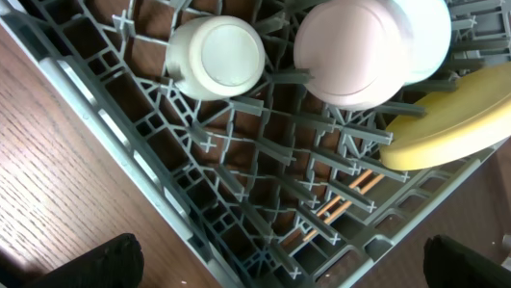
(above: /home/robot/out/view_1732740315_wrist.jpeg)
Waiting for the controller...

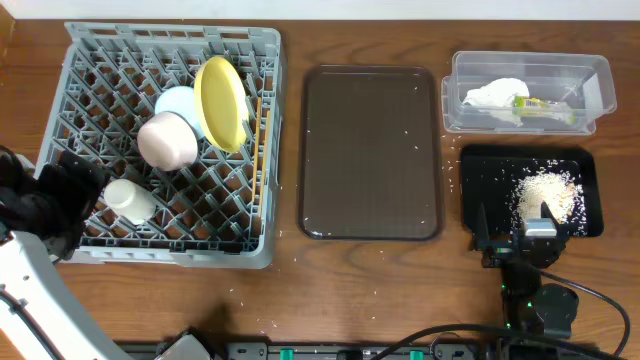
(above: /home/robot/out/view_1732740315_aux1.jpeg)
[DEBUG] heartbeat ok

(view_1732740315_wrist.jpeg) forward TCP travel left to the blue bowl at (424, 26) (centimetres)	27.1
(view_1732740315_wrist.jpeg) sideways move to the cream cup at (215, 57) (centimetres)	4.7 to the left
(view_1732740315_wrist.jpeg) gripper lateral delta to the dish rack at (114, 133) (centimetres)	12.1 to the left
